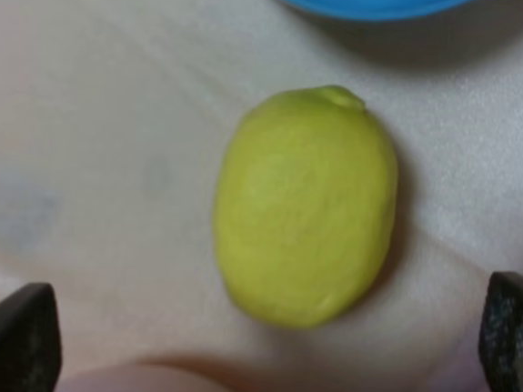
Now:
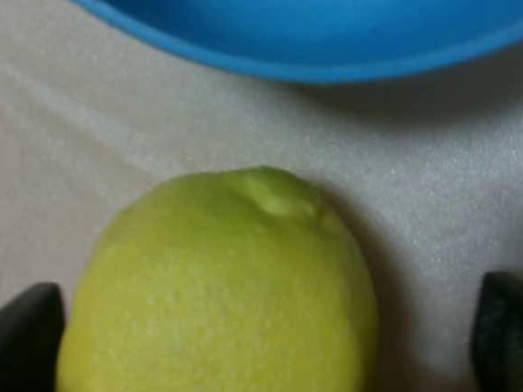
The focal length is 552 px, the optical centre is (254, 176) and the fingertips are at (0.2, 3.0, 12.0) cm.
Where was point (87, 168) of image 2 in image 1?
[212, 99]
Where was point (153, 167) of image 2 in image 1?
[253, 99]
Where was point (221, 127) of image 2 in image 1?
[297, 73]
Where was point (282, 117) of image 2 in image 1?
[336, 66]
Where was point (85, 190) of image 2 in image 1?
[210, 114]
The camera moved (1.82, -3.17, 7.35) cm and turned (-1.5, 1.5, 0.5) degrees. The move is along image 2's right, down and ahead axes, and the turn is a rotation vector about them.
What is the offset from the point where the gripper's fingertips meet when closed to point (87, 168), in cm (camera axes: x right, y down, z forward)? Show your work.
Same point in image 1: (212, 99)
Lens distortion: small
With the camera's turn undone = (212, 99) rotated by (1.5, -1.5, -0.5) degrees = (196, 84)
Parallax in x = 196 - 87 = 109 px
Pixels from centre = 196 - 254 = -58 px
Depth = (focal length · move right - pixels from centre · move ahead) / parallax = (552 · 1.82 - (-58) · 7.35) / 109 = (1004.64 - (-426.3)) / 109 = 1430.94 / 109 = 13.1 cm
Right of the camera = (x - centre x) · depth / focal length = (87 - 254) · 13.1 / 552 = -4.0 cm
Down from the camera = (y - centre y) · depth / focal length = (168 - 176) · 13.1 / 552 = -0.2 cm
Offset = (right, down, depth) - fingertips = (-4.0, -0.2, 13.1) - (0.2, 3.0, 12.0) = (-4.2, -3.2, 1.1) cm
Between the fingers? no
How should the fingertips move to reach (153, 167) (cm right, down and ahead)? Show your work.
Same point in image 1: (253, 99)
Lens distortion: small
With the camera's turn undone = (253, 99) rotated by (1.5, -1.5, -0.5) degrees = (238, 84)
Parallax in x = 238 - 153 = 85 px
Pixels from centre = 238 - 254 = -16 px
Depth = (focal length · move right - pixels from centre · move ahead) / parallax = (552 · 1.82 - (-16) · 7.35) / 85 = (1004.64 - (-117.6)) / 85 = 1122.24 / 85 = 13.2 cm
Right of the camera = (x - centre x) · depth / focal length = (153 - 254) · 13.2 / 552 = -2.4 cm
Down from the camera = (y - centre y) · depth / focal length = (167 - 176) · 13.2 / 552 = -0.2 cm
Offset = (right, down, depth) - fingertips = (-2.4, -0.2, 13.2) - (0.2, 3.0, 12.0) = (-2.6, -3.2, 1.2) cm
Between the fingers? no
